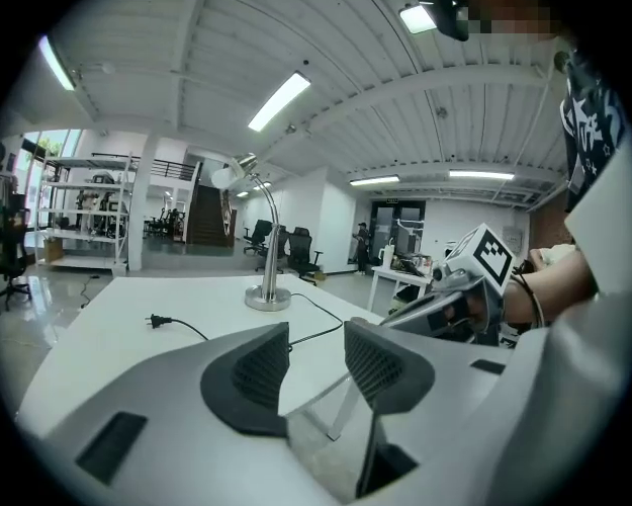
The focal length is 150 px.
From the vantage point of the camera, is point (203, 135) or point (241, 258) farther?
point (241, 258)

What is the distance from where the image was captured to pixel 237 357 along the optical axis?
6.1 centimetres

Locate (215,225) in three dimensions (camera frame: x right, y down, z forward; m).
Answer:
(-3.355, -0.926, 4.530)

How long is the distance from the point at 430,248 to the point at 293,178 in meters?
4.352

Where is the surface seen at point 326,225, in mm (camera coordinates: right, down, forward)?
(247, -678, 3660)

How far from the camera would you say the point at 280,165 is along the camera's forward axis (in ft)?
12.085

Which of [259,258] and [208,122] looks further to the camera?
[259,258]

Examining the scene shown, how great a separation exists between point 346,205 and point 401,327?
4208 millimetres

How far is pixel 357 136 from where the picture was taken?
2209 mm

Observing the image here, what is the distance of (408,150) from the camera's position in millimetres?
2256

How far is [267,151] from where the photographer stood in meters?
2.963

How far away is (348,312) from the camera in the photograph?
0.484 metres

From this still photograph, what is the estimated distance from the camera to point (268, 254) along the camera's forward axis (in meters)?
0.465

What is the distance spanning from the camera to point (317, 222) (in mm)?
3560

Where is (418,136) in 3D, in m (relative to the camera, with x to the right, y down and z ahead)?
(1.647, -1.871, 1.811)

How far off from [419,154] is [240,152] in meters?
3.696

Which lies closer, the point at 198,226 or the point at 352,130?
the point at 352,130

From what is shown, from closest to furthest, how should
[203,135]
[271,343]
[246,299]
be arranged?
[271,343] < [246,299] < [203,135]

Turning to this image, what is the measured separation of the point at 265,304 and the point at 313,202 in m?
3.467

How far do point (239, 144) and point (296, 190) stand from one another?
186.0 centimetres

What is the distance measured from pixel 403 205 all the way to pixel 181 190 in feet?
22.999

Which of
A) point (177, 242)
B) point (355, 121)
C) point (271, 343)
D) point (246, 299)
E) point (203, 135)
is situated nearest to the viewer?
point (271, 343)

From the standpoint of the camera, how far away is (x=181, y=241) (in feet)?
12.318
